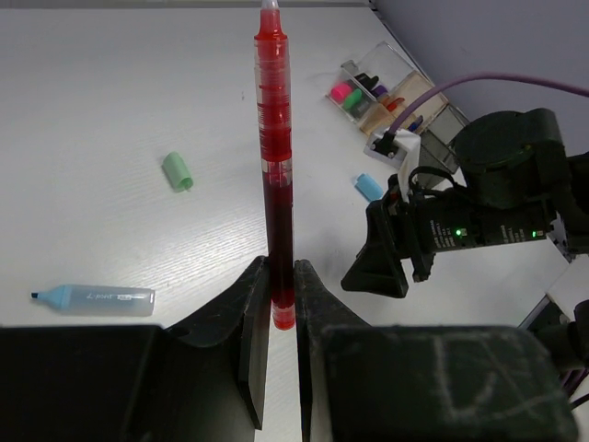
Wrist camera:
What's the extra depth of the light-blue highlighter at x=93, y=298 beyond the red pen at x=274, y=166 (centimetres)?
~22.2 cm
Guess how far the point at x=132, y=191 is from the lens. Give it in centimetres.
~39.7 cm
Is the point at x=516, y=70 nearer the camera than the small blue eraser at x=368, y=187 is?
nope
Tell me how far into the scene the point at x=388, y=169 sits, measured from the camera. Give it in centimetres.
~58.8 cm
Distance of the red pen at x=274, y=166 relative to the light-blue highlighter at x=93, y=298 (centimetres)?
~29.7 cm
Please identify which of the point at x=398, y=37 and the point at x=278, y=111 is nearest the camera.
the point at x=278, y=111
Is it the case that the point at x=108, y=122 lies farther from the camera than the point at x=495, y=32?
nope
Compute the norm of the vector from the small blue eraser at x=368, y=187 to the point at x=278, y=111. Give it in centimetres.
~45.1 cm
